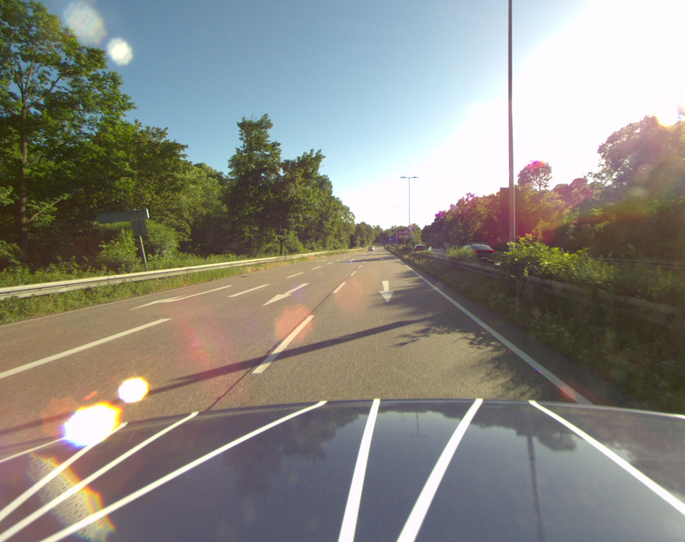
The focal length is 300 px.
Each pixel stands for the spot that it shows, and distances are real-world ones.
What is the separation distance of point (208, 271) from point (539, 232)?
104ft

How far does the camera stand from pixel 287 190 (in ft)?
88.5

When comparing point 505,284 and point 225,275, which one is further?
point 225,275

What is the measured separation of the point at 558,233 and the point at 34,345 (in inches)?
1302

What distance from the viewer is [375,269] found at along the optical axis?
2017cm

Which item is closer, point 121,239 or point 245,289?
point 245,289

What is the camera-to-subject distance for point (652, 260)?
13.8 meters

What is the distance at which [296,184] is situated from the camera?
87.6 ft

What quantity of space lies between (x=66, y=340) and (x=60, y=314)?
116 inches

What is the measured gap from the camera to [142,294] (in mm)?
12127

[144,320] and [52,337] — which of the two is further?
[144,320]

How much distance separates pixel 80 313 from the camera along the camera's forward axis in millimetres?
9384

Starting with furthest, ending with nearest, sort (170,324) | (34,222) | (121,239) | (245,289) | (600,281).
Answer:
(34,222) > (121,239) > (245,289) > (170,324) > (600,281)

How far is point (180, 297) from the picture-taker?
39.5 ft

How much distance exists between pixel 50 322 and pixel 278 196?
20734 mm

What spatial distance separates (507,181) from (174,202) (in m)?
32.8

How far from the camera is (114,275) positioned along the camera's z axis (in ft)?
41.2

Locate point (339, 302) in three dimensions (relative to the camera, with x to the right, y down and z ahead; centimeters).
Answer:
(-1, 92, 921)

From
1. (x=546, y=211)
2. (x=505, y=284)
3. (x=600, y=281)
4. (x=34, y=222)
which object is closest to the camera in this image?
(x=600, y=281)

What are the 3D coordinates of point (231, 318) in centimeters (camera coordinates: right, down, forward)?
(-261, 113, 782)

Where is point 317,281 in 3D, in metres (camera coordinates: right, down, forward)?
(-1.10, 0.47, 14.90)

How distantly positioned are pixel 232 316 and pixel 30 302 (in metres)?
4.98

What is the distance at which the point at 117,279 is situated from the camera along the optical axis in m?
11.2
